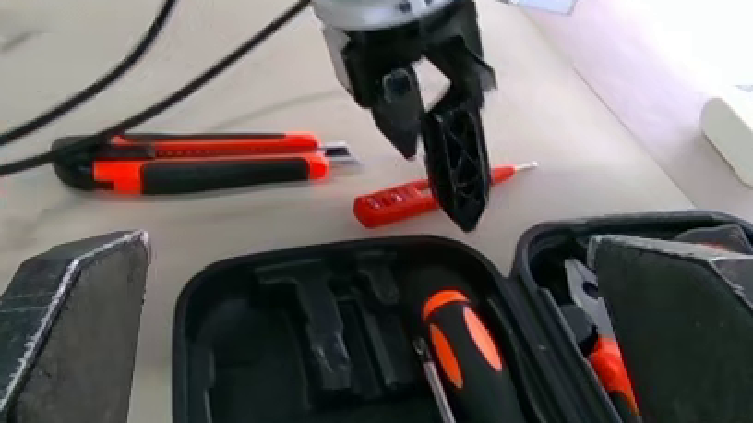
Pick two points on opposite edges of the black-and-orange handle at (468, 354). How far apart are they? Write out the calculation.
Actual size ≈ 2.4 cm
Edges: (440, 367), (496, 342)
Size in the image = sqrt((496 - 440)^2 + (367 - 342)^2) = 61 px
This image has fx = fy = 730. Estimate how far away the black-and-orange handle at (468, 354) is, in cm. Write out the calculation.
Depth = focal length * actual size / size in the image = 730 * 2.4 / 61 = 28.7 cm
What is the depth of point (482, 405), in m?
0.27
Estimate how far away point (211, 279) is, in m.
0.28
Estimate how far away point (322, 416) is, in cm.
27.6
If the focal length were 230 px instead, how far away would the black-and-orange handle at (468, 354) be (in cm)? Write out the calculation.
Depth = focal length * actual size / size in the image = 230 * 2.4 / 61 = 9.0 cm
